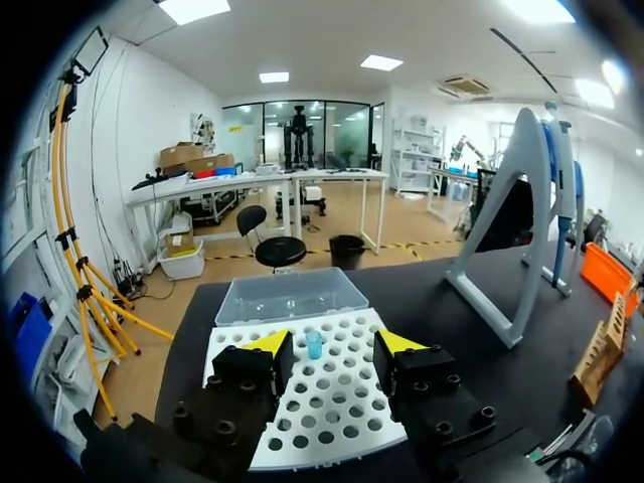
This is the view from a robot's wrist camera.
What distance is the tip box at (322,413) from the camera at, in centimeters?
8.8 centimeters

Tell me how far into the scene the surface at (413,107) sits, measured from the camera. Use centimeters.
364.5 centimeters

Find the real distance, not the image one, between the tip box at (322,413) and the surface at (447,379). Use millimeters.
65 millimeters

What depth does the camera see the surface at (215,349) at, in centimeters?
11.9 centimeters

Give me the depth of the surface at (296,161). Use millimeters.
2750 millimeters

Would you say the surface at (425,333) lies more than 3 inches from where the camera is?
yes

